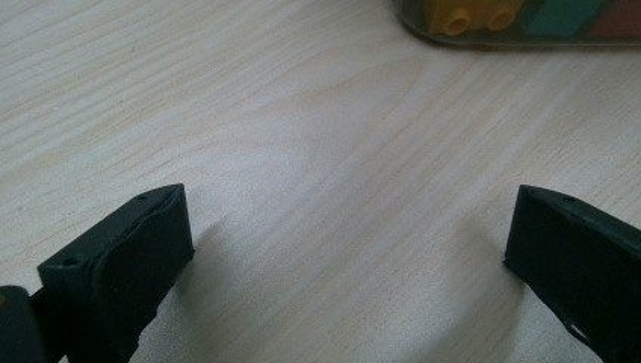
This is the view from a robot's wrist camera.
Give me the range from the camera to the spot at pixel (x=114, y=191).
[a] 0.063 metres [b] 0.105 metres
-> [b] 0.105 metres
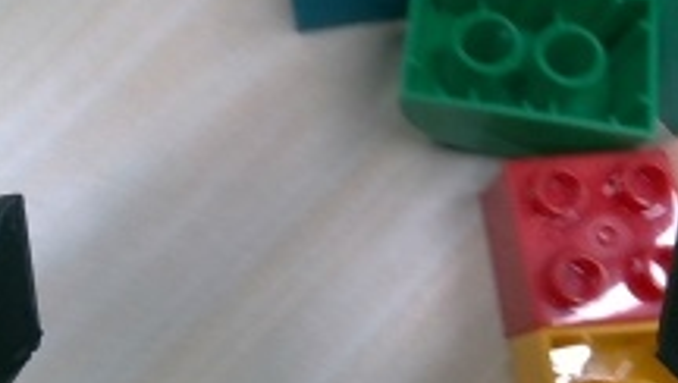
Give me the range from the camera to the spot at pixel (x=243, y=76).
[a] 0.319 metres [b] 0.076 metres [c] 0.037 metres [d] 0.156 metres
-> [d] 0.156 metres
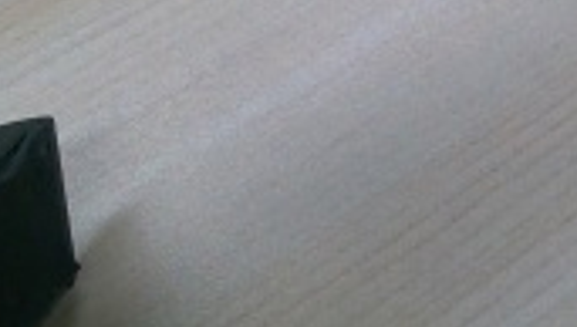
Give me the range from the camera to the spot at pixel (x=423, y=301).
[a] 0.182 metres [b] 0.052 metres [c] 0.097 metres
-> [c] 0.097 metres
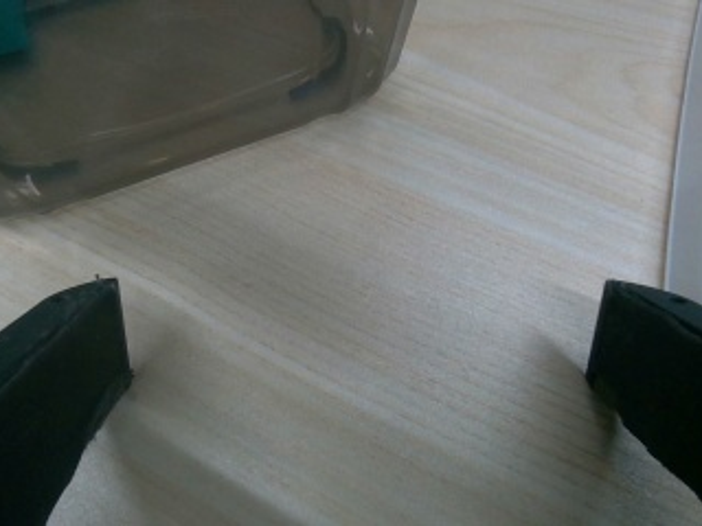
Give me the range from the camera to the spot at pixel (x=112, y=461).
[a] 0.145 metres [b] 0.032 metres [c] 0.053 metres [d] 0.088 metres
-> [d] 0.088 metres
